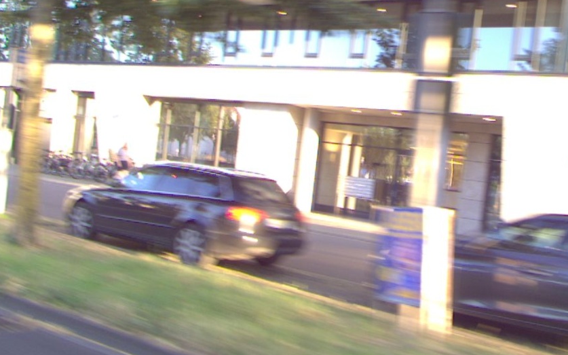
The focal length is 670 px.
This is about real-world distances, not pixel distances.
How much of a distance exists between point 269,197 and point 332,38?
2.65 m

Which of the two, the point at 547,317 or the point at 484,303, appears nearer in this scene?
the point at 547,317

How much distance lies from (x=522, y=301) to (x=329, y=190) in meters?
19.9

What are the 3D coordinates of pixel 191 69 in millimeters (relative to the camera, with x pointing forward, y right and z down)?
(27166, -3494, -4033)

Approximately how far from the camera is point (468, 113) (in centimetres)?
1925

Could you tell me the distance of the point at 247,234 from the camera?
9.47m

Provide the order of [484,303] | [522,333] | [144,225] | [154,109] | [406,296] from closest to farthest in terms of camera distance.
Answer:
[406,296]
[484,303]
[522,333]
[144,225]
[154,109]

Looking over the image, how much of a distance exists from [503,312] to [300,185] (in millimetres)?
17521

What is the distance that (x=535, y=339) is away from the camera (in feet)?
24.2

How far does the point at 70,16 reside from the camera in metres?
12.0

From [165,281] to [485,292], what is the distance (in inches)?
135

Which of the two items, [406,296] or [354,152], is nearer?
[406,296]

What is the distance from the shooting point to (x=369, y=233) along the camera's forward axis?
18.5m

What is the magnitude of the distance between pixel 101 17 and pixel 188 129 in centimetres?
1874

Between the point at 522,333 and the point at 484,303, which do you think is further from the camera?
the point at 522,333

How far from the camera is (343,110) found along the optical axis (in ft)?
76.8

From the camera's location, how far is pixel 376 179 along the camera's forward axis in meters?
28.5

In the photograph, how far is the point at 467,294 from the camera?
7.19 m

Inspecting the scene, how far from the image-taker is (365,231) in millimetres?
19125

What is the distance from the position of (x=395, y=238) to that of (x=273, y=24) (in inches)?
156

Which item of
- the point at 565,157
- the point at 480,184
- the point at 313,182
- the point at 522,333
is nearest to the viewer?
the point at 522,333

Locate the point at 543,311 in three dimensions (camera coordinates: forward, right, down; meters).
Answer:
(6.61, 2.69, 1.34)

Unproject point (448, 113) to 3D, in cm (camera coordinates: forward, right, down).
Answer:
(627, 158, -60)
